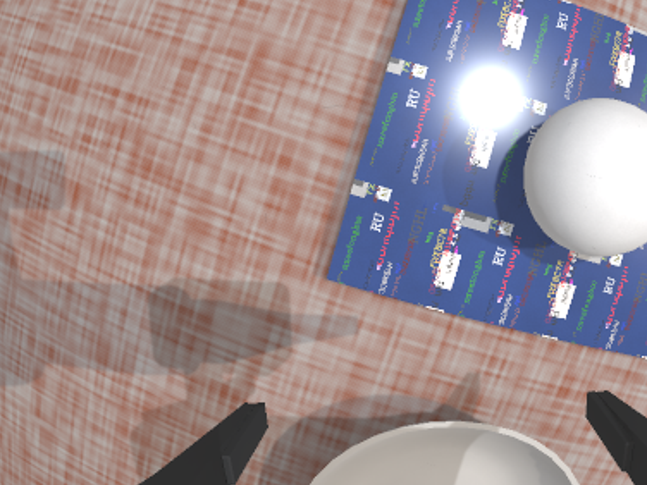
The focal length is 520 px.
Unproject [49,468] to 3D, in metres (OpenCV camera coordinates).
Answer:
(-0.194, 0.158, 0.305)

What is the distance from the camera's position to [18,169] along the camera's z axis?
0.914 ft

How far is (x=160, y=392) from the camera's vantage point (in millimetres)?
281

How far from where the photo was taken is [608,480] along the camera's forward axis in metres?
0.252

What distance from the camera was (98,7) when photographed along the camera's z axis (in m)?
0.259

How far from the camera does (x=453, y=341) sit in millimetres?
253

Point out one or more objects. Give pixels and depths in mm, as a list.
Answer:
- book [475,136]: 227 mm
- ball [601,178]: 161 mm

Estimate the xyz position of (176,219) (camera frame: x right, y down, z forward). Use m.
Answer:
(-0.078, -0.011, 0.266)

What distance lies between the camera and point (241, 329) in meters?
0.268

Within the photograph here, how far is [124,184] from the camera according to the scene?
0.268 m

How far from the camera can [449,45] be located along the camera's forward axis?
0.223 meters
